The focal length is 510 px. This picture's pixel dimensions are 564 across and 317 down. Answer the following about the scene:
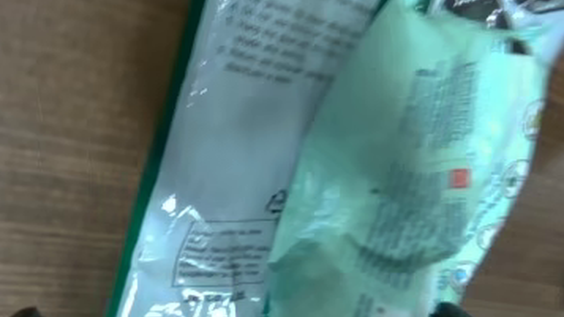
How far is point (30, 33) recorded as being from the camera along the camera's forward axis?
0.398 ft

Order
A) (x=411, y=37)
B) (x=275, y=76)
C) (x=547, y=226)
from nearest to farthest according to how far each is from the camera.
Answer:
(x=411, y=37), (x=275, y=76), (x=547, y=226)

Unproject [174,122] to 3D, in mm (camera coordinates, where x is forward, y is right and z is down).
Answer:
(135, -29, -10)

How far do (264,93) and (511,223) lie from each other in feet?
0.463

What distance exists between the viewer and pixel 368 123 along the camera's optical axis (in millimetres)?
130

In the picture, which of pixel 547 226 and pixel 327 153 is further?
pixel 547 226

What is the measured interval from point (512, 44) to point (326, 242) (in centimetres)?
7.4

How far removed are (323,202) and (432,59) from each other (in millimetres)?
54

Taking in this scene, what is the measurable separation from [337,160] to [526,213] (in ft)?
0.408

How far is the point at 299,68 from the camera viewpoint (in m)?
0.141

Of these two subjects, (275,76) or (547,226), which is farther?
(547,226)

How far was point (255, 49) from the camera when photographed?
13.4 cm

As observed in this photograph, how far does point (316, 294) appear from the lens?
163mm

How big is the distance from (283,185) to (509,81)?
0.218 feet

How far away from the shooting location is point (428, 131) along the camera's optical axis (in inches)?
5.01

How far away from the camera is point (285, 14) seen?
0.134 metres

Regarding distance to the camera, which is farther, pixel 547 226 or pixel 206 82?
pixel 547 226

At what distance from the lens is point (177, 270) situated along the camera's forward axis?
0.147 meters

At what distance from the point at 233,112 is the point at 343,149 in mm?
32

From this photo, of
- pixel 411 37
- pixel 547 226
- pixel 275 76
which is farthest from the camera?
pixel 547 226

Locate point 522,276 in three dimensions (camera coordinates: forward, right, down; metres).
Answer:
(0.243, 0.109, 0.054)

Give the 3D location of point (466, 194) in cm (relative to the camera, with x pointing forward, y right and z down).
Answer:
(13.8, 4.8, 0.9)

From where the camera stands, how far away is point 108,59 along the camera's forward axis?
0.431ft
